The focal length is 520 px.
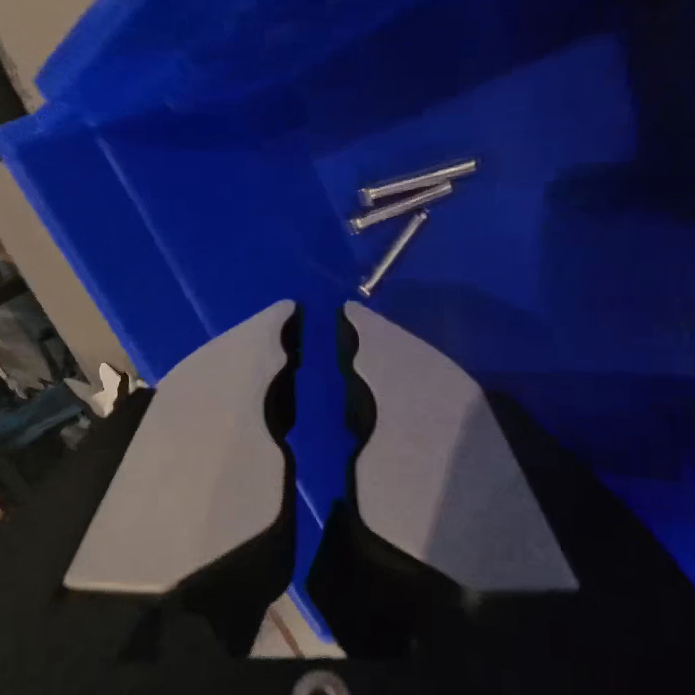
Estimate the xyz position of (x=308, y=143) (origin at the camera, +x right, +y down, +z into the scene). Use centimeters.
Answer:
(-1.6, -7.9, 19.9)

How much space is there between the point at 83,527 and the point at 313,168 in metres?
0.167

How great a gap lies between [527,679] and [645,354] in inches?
5.80

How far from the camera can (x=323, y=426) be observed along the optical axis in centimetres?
20.7

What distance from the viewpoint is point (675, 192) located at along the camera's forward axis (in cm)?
14.6

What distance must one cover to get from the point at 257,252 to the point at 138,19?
10.0 centimetres

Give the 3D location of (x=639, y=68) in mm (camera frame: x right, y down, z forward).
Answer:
(73, -70, 135)

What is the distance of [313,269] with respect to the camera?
20.3 centimetres

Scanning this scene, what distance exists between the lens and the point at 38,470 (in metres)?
1.811

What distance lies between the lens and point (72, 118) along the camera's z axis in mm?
131

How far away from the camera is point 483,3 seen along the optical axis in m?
0.143

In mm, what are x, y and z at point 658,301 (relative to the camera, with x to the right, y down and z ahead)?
(94, -14, 164)

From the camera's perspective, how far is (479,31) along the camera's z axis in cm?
14.8

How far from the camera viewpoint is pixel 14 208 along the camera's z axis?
0.378 m

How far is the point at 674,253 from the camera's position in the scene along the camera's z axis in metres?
0.154
